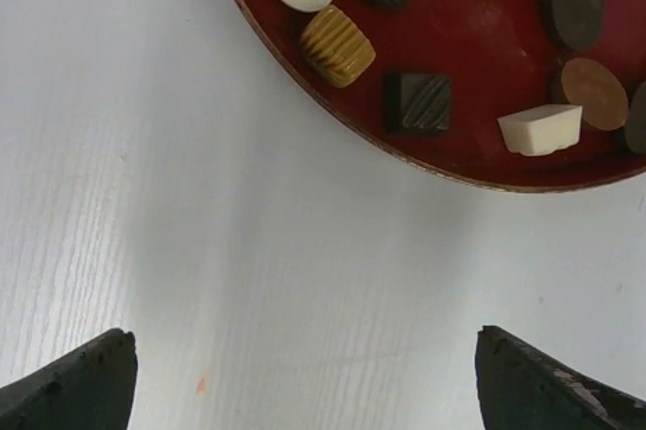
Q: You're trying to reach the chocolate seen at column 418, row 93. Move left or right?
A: right
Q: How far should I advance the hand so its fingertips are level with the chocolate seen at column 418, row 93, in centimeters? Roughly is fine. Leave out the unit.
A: 13
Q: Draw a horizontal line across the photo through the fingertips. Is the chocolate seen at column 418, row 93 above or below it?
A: above
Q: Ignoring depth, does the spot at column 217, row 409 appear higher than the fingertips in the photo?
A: no
